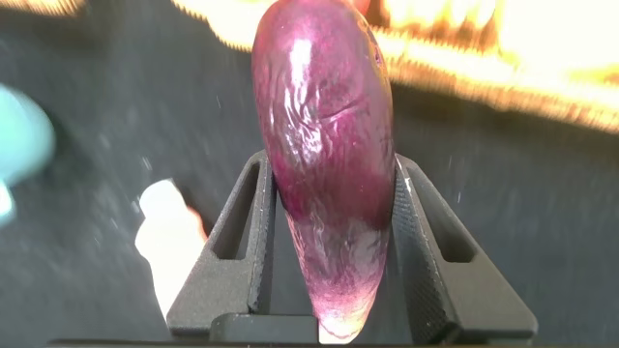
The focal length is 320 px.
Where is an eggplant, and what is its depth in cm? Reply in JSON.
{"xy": [321, 82], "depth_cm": 8.5}
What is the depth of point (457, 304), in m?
0.068
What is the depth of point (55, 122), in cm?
24.6
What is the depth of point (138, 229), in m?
0.255
